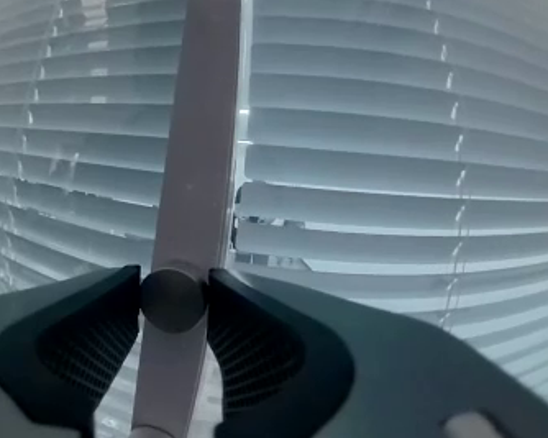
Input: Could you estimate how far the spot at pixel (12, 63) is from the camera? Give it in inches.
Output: 4.8 in
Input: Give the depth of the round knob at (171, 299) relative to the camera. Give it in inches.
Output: 4.1 in
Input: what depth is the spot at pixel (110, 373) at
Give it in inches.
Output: 3.3 in
